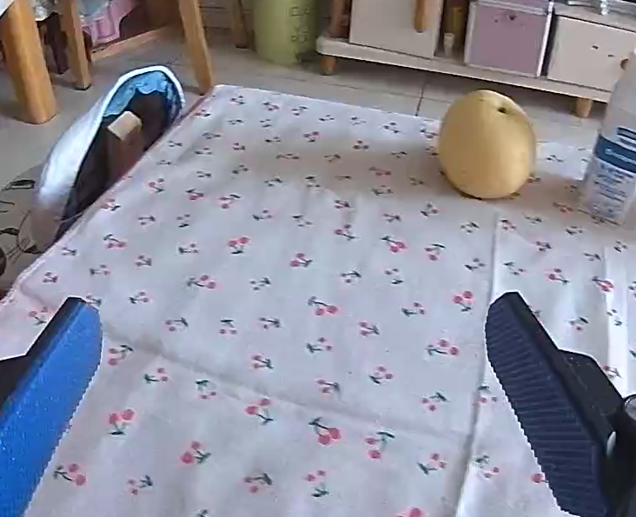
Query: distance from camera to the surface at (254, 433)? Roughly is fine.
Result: 27 centimeters.
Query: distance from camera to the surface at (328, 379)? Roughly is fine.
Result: 29 centimeters.
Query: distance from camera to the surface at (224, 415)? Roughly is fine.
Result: 28 centimeters.
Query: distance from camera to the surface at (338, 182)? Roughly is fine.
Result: 42 centimeters.
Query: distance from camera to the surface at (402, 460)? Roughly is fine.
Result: 26 centimeters.
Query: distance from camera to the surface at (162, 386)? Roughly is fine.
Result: 29 centimeters.
